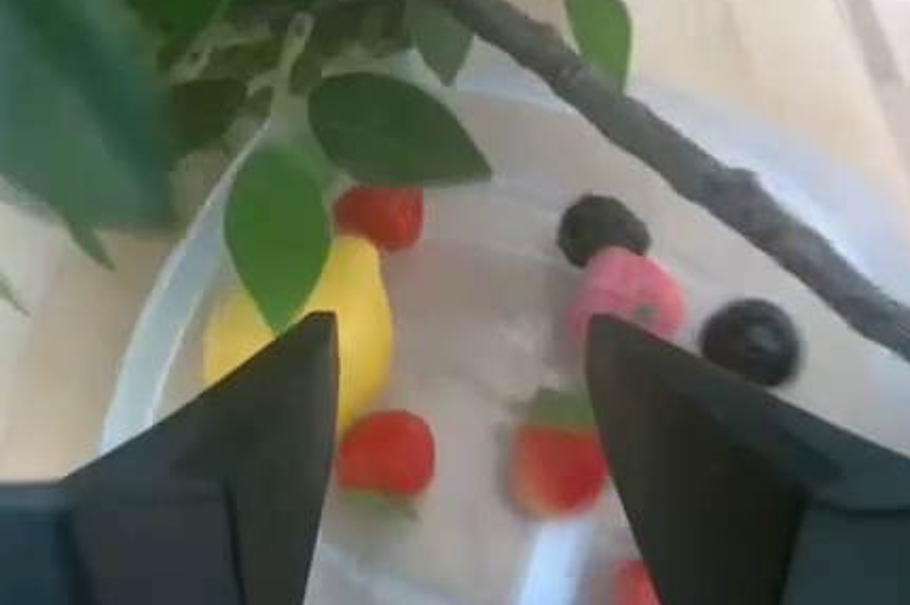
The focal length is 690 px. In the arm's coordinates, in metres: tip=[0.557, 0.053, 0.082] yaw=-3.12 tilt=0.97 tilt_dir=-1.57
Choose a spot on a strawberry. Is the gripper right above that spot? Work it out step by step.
Strawberry: at (377, 212)
Spot straight below the gripper: (420, 490)
Offset right in the picture ≈ -0.011 m
Offset up in the picture ≈ 0.077 m
Picture right, in the arm's axes = (cos(yaw), sin(yaw)) = (cos(-3.12), sin(-3.12)) = (-1.000, -0.022)
Picture up, in the arm's axes = (-sin(yaw), cos(yaw)) = (0.022, -1.000)
Move = offset right × picture right + offset up × picture up = -0.011 × (-1.000, -0.022) + 0.077 × (0.022, -1.000) = (0.013, -0.077) m
New position = tip + move = (0.557, 0.053) + (0.013, -0.077) = (0.570, -0.024) m
Length of the move = √(0.013² + (-0.077)²) = 0.078 m
Lined up (within 0.02 m)? 0.078 ≥ 0.02, so no
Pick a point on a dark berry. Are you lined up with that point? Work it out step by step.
Dark berry: at (597, 225)
Spot straight below the gripper: (420, 490)
Offset right in the picture ≈ 0.057 m
Offset up in the picture ≈ 0.080 m
Picture right, in the arm's axes = (cos(yaw), sin(yaw)) = (cos(-3.12), sin(-3.12)) = (-1.000, -0.022)
Picture up, in the arm's axes = (-sin(yaw), cos(yaw)) = (0.022, -1.000)
Move = offset right × picture right + offset up × picture up = 0.057 × (-1.000, -0.022) + 0.080 × (0.022, -1.000) = (-0.055, -0.081) m
New position = tip + move = (0.557, 0.053) + (-0.055, -0.081) = (0.502, -0.028) m
Length of the move = √((-0.055)² + (-0.081)²) = 0.098 m
Lined up (within 0.02 m)? 0.098 ≥ 0.02, so no
